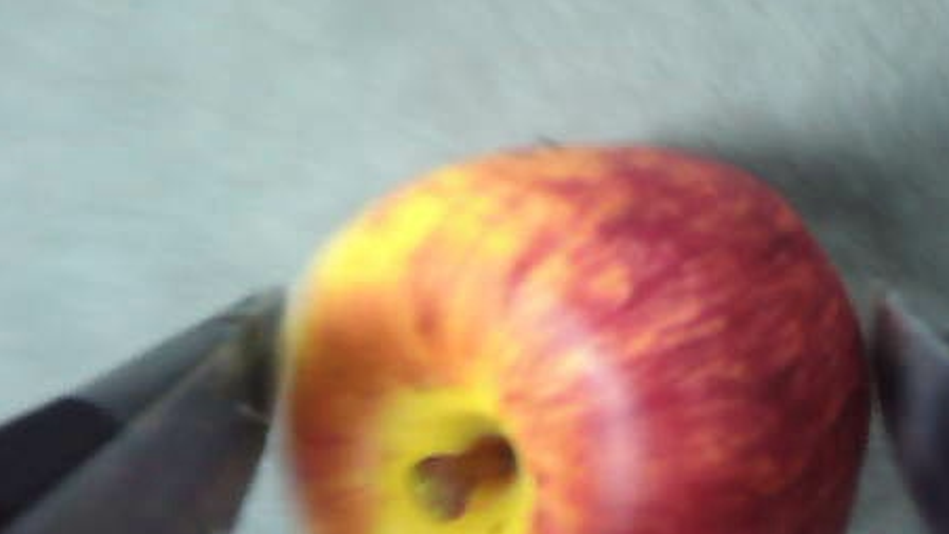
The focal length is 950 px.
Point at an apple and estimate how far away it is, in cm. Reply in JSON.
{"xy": [558, 352], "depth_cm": 9.5}
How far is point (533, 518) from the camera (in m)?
0.095
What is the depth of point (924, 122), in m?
0.162
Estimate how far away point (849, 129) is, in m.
0.163
